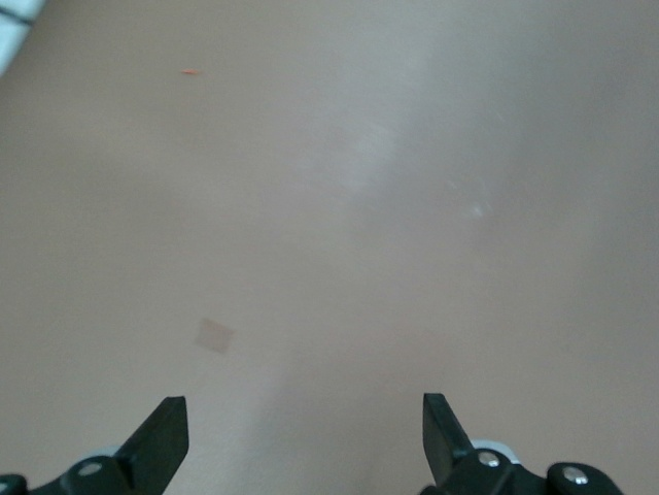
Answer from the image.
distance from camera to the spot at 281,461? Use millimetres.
Depth: 325 mm.
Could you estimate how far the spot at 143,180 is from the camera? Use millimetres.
It's about 330 mm away.
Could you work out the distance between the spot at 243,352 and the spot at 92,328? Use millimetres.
About 128 mm.
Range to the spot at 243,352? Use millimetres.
I'd estimate 326 mm.
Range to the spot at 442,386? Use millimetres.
It's about 322 mm away.
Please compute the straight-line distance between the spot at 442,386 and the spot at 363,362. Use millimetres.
Roughly 66 mm in a straight line.
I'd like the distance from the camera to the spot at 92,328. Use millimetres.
The camera is 329 mm from the spot at 92,328.
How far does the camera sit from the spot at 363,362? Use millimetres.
Estimated at 325 mm.
